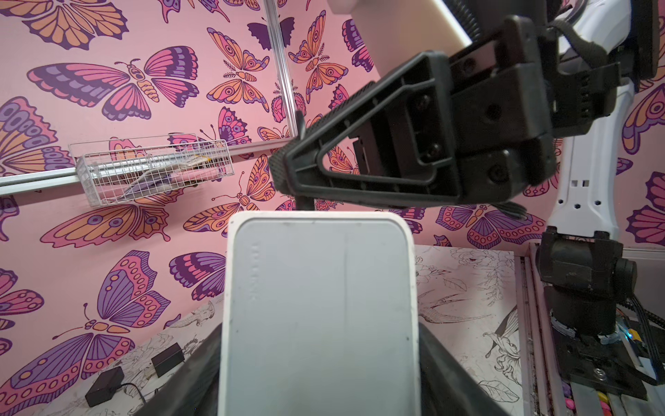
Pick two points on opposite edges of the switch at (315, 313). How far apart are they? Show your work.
True size ≈ 6.1 cm
Edge pixels: (223, 313), (417, 313)
Size in pixels = 417 - 223 = 194 px
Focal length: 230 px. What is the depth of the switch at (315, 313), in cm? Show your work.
Depth = focal length · true size / size in pixels = 230 · 6.1 / 194 = 7.2 cm
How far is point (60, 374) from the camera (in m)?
0.473
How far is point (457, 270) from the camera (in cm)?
57.1
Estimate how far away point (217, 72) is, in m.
0.773
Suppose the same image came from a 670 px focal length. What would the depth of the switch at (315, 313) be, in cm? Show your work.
Depth = focal length · true size / size in pixels = 670 · 6.1 / 194 = 21.1 cm
